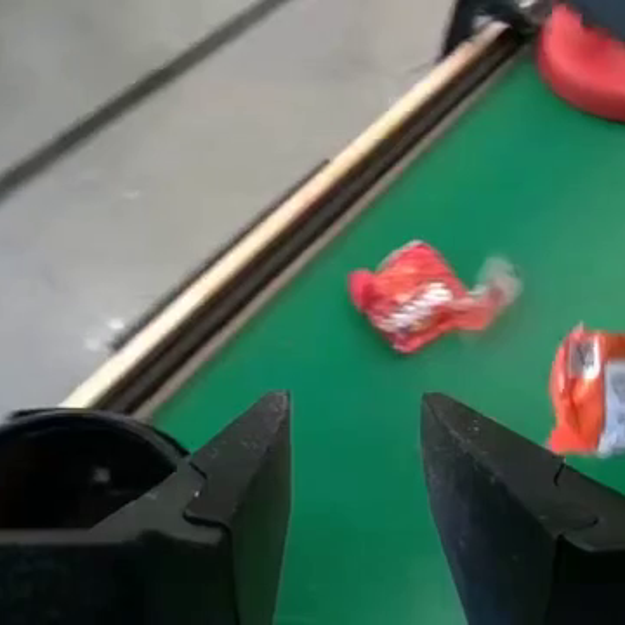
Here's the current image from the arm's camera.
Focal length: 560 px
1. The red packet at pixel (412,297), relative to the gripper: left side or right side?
Right.
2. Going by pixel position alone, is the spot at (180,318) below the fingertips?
No.
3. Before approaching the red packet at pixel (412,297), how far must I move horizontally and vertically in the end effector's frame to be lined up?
Right 2.5 in / down 2.6 in.
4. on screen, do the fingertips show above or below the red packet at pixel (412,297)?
Below.
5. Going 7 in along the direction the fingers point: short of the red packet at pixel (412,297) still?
Yes
